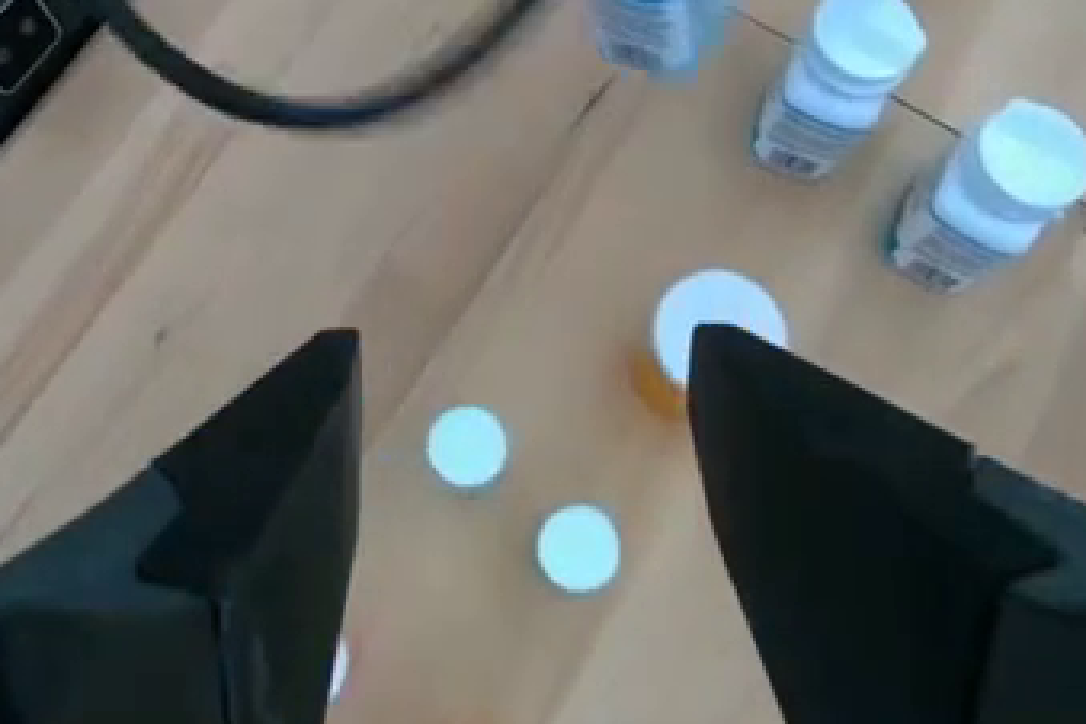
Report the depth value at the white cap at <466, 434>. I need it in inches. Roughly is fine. approx. 14 in
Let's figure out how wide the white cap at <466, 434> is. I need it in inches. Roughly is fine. approx. 1 in
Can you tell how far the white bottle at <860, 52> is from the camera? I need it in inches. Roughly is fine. approx. 14 in
